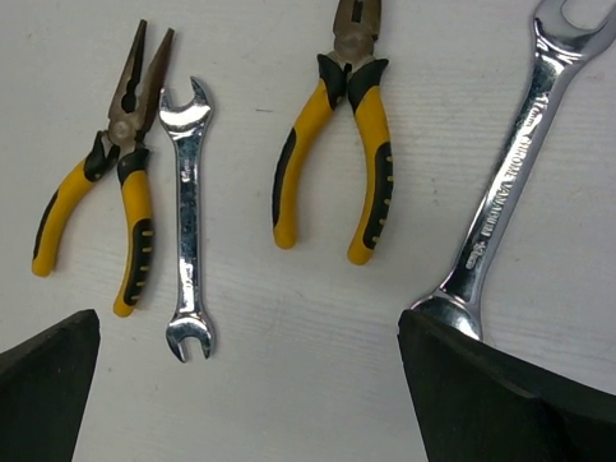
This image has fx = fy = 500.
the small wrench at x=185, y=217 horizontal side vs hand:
Left
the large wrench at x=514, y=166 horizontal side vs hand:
Right
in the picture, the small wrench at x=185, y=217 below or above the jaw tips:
Above
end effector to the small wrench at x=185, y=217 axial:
11.6 centimetres
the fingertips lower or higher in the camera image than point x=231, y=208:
Lower
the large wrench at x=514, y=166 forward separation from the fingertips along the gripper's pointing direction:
9.4 centimetres
